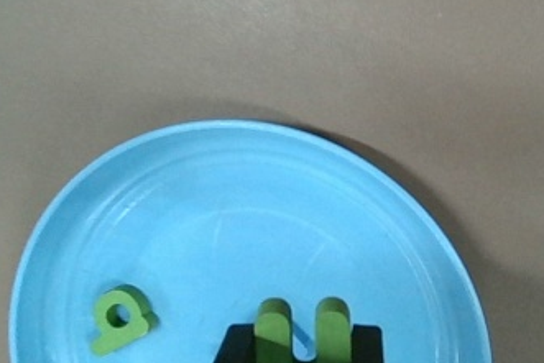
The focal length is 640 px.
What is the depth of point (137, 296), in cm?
27.4
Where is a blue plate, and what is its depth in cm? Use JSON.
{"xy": [211, 215], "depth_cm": 26.5}
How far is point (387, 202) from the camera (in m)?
0.24
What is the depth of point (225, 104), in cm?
26.4
